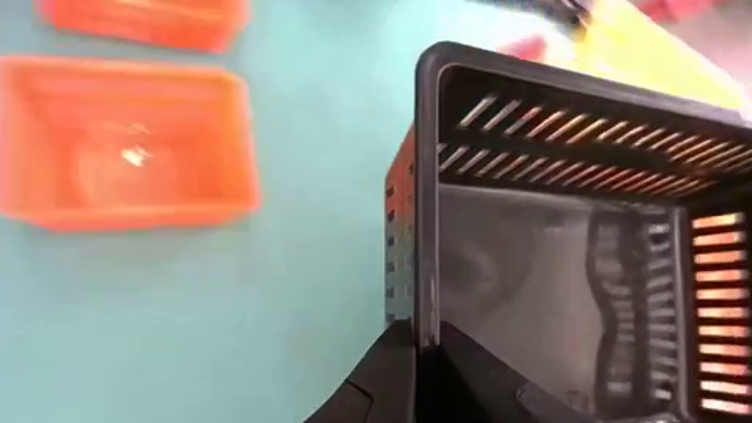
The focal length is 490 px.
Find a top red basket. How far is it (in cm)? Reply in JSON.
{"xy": [198, 24], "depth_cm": 38.6}
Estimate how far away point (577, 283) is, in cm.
18.7
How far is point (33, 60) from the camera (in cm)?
31.3
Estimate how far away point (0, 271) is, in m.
0.32
